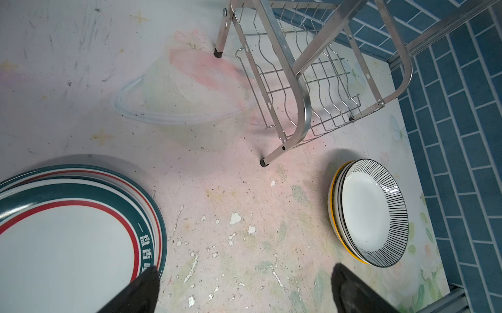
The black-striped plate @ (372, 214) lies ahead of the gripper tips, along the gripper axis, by 246 mm.
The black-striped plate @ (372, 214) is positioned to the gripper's right.
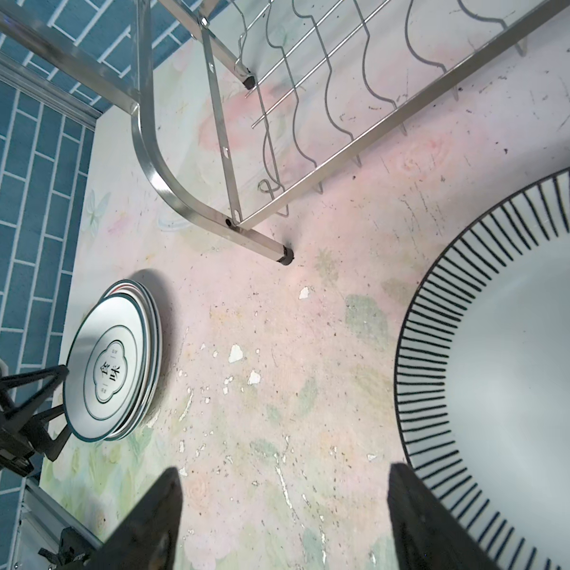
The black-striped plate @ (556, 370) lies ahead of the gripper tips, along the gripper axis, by 75 mm.
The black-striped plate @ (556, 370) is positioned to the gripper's right.
